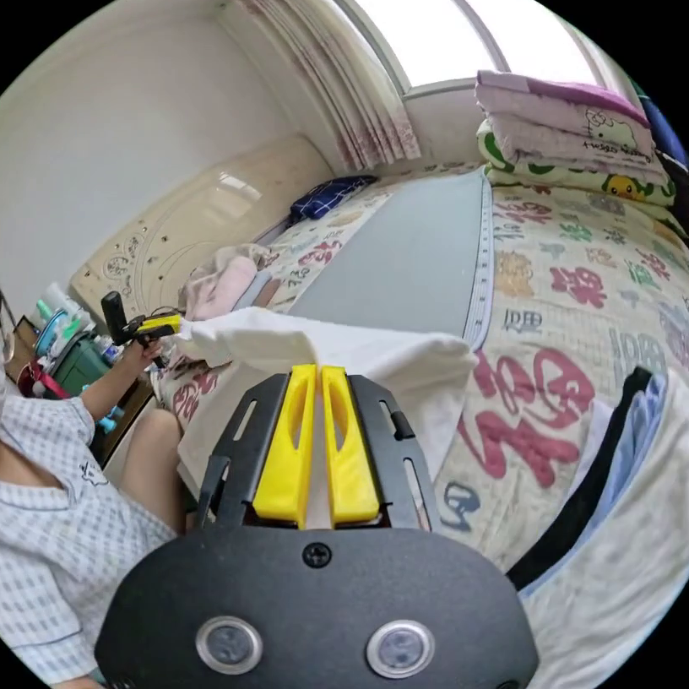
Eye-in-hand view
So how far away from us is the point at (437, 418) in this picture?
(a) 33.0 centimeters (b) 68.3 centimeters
(a)
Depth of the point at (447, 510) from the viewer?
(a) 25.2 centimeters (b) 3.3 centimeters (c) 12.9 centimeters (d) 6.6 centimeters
(a)
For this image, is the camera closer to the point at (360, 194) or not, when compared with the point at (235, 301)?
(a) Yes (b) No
(b)
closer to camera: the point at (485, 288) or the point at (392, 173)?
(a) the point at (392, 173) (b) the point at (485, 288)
(b)
